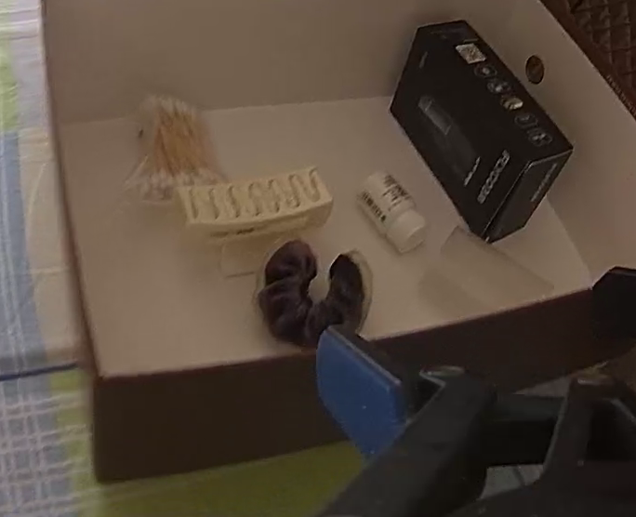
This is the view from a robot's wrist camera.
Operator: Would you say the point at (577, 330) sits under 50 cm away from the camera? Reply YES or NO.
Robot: YES
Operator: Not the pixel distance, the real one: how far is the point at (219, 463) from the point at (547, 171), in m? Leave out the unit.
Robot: 0.259
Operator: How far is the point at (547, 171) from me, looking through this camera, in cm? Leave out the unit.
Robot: 41.9
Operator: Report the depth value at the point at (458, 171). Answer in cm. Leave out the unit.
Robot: 46.0
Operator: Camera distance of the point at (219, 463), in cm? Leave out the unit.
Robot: 32.8
